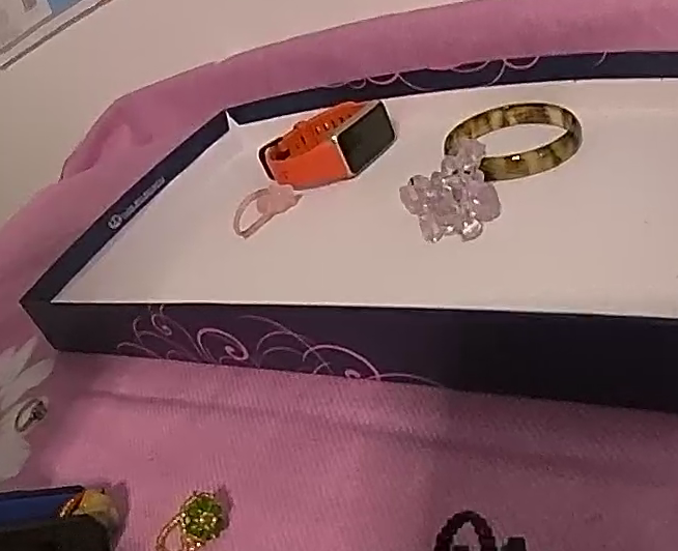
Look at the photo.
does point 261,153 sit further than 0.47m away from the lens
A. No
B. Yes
A.
